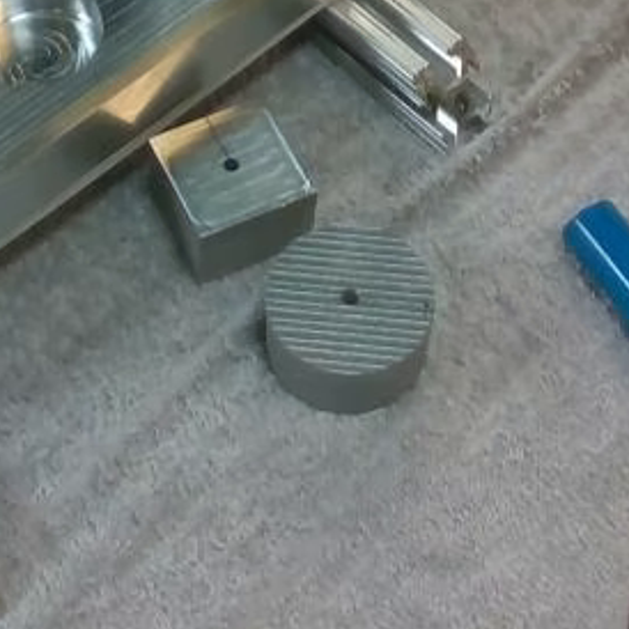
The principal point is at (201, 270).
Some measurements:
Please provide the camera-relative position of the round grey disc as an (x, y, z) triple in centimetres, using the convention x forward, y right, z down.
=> 40.3, 4.3, 0.8
